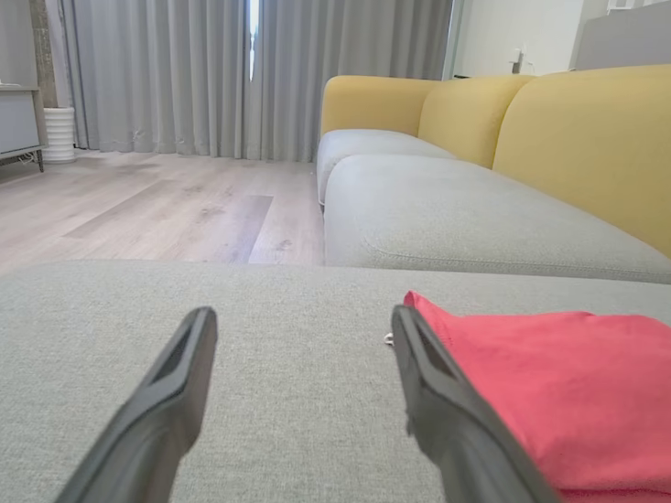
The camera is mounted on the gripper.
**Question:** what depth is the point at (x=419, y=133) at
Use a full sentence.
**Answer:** Along the camera's viewing axis, the point at (x=419, y=133) is 280 cm out.

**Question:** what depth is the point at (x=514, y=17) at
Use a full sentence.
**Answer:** Along the camera's viewing axis, the point at (x=514, y=17) is 236 cm out.

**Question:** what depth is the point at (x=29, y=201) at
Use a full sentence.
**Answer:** Along the camera's viewing axis, the point at (x=29, y=201) is 199 cm out.

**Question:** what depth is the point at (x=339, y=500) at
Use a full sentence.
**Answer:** Along the camera's viewing axis, the point at (x=339, y=500) is 21 cm out.

